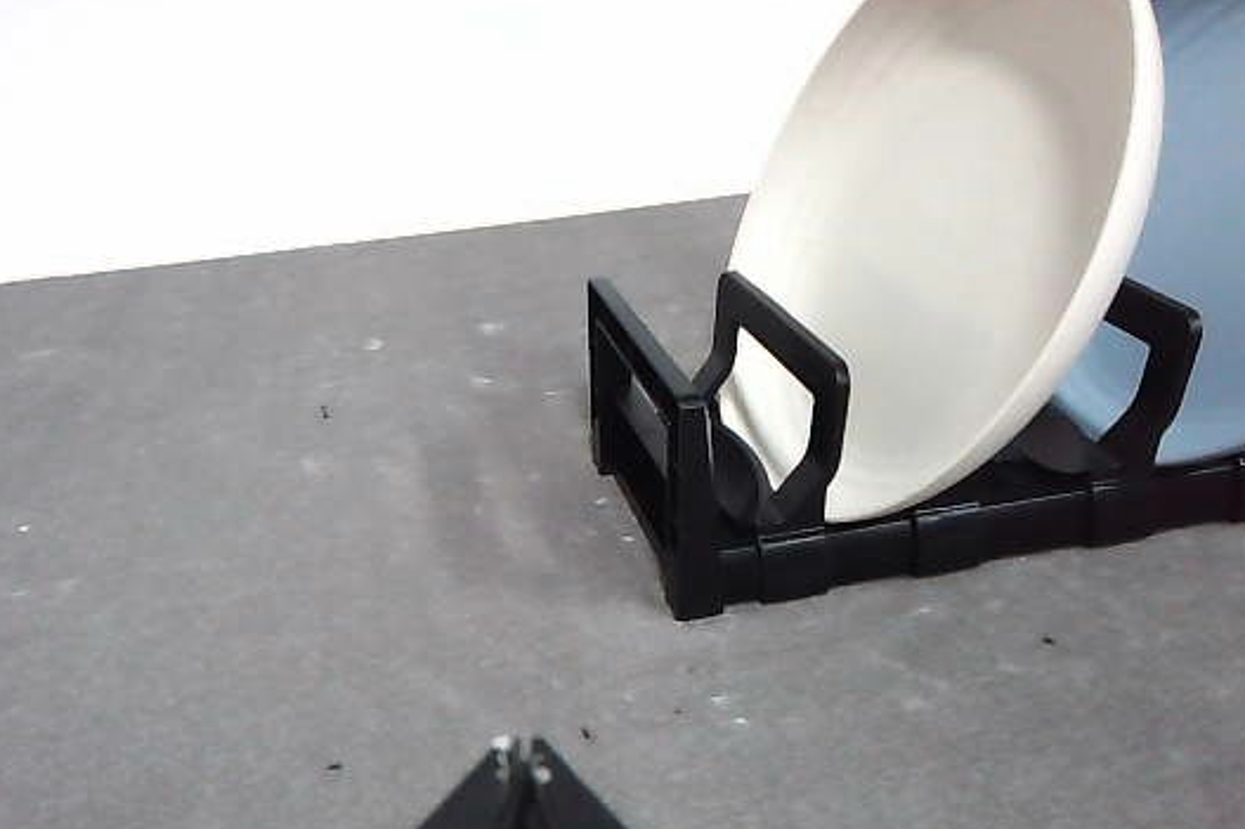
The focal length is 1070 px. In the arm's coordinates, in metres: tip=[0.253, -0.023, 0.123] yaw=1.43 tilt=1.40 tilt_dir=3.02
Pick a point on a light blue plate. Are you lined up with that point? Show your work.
Light blue plate: pixel (1198, 249)
Where the gripper would land if it went straight down: below the image
Gap right in the image ≈ 0.249 m
Gap up in the image ≈ 0.304 m
Image right, in the arm's axes = (cos(yaw), sin(yaw)) = (cos(1.43), sin(1.43)) = (0.140, 0.990)
Image up, in the arm's axes = (-sin(yaw), cos(yaw)) = (-0.990, 0.140)
Move = gap right * image right + gap up * image up = 0.249 * (0.140, 0.990) + 0.304 * (-0.990, 0.140) = (-0.266, 0.289) m
Target = tip + move = (0.253, -0.023) + (-0.266, 0.289) = (-0.013, 0.266) m
Distance to move = sqrt((-0.266)^2 + 0.289^2) = 0.393 m
Lined up (within 0.02 m)? 0.393 >= 0.02, so no
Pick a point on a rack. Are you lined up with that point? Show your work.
Rack: pixel (731, 534)
Where the gripper would land if it went straight down: below the image
Gap right in the image ≈ 0.064 m
Gap up in the image ≈ 0.214 m
Image right, in the arm's axes = (cos(yaw), sin(yaw)) = (cos(1.43), sin(1.43)) = (0.140, 0.990)
Image up, in the arm's axes = (-sin(yaw), cos(yaw)) = (-0.990, 0.140)
Move = gap right * image right + gap up * image up = 0.064 * (0.140, 0.990) + 0.214 * (-0.990, 0.140) = (-0.203, 0.093) m
Target = tip + move = (0.253, -0.023) + (-0.203, 0.093) = (0.050, 0.070) m
Distance to move = sqrt((-0.203)^2 + 0.093^2) = 0.223 m
Lined up (within 0.02 m)? 0.223 >= 0.02, so no
